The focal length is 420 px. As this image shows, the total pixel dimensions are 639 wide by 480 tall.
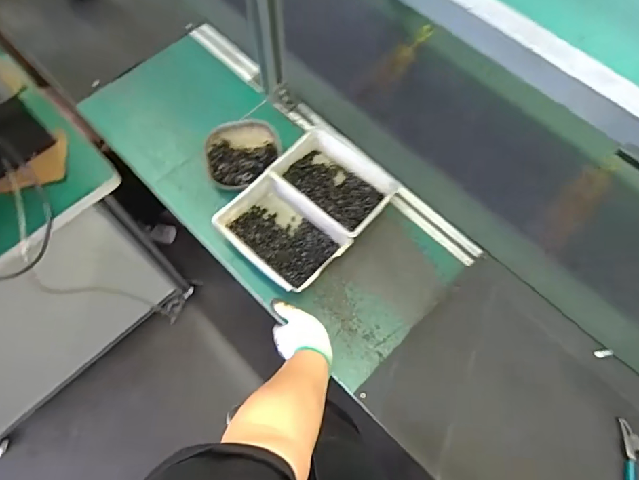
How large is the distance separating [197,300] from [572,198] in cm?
119.8

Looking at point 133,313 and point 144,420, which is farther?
point 144,420

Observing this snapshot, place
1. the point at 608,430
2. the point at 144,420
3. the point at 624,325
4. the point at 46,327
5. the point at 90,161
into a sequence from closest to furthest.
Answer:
the point at 608,430 → the point at 624,325 → the point at 90,161 → the point at 46,327 → the point at 144,420

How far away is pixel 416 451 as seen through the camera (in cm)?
62.9

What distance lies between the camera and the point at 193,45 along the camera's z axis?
918 millimetres

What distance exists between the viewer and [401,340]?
2.314ft

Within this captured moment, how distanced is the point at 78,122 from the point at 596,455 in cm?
119.7

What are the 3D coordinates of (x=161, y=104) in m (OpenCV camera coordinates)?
(-0.328, -0.280, 0.870)

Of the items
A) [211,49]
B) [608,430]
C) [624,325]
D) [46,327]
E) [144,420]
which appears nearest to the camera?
[608,430]

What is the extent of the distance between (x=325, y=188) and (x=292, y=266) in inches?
6.53

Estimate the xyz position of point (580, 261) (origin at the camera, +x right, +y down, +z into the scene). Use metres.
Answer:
(0.473, 0.039, 0.763)

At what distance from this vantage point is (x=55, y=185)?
0.760m

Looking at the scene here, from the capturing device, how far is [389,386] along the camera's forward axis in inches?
26.21

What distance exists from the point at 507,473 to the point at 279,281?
448mm

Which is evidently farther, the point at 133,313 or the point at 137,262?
the point at 133,313

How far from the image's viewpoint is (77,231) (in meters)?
0.873

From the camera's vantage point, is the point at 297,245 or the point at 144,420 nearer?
the point at 297,245

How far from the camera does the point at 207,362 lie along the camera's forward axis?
154.6cm

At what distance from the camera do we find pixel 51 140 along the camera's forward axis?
2.719ft

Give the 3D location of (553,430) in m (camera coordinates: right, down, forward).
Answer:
(0.357, 0.291, 0.641)

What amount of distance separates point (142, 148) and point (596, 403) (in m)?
0.914

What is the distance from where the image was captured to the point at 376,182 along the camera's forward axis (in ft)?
2.553

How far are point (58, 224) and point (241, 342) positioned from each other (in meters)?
0.910
